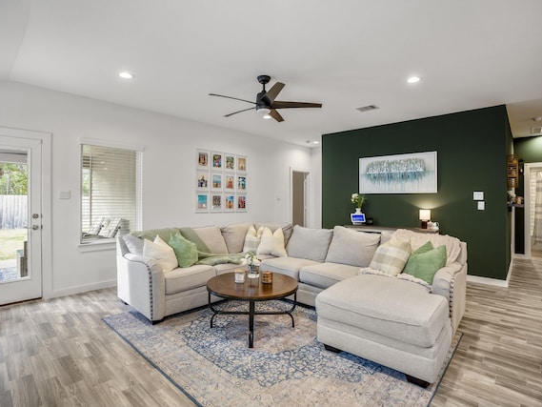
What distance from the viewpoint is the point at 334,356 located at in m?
2.42

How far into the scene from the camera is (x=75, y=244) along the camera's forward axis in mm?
4063

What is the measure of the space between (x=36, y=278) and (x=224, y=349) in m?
2.87

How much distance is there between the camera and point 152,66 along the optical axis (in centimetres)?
320

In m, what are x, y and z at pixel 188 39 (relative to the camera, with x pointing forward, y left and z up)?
(2.66, 0.74, 1.46)

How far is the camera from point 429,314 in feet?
6.71

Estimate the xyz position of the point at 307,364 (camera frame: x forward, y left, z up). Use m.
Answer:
(2.28, -0.27, -1.22)

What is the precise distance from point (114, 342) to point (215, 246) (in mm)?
1837

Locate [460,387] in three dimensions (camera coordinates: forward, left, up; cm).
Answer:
(205, -128, -124)

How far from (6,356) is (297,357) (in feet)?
7.65

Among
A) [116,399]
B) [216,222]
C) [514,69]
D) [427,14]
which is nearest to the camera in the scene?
[116,399]

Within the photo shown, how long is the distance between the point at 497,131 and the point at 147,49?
4.89m

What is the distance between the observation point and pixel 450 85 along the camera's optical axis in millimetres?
3727

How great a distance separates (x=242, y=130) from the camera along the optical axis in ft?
20.4

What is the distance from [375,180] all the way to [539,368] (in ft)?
12.8

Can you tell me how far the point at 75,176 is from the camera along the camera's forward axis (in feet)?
13.3

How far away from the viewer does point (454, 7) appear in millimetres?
2211

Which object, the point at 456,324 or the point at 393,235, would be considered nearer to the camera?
the point at 456,324

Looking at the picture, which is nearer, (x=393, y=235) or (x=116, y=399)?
(x=116, y=399)

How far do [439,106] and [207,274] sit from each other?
4.16 meters

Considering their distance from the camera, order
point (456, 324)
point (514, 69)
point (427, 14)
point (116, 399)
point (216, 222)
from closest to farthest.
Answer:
point (116, 399), point (427, 14), point (456, 324), point (514, 69), point (216, 222)

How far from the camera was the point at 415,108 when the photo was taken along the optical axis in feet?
15.4

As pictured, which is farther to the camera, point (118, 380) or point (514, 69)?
point (514, 69)
